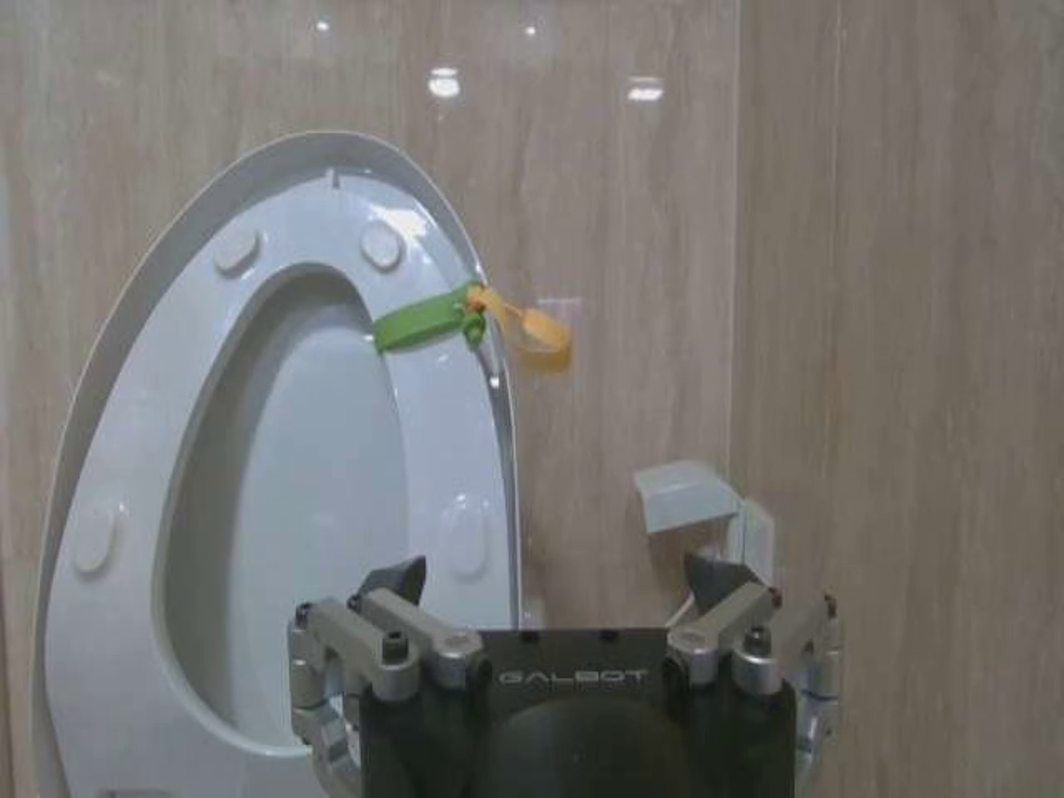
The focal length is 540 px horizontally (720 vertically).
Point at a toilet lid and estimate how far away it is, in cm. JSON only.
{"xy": [253, 461], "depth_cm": 49.0}
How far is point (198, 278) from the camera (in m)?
0.472
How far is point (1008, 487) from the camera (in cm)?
32.5
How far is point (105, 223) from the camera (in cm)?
75.9
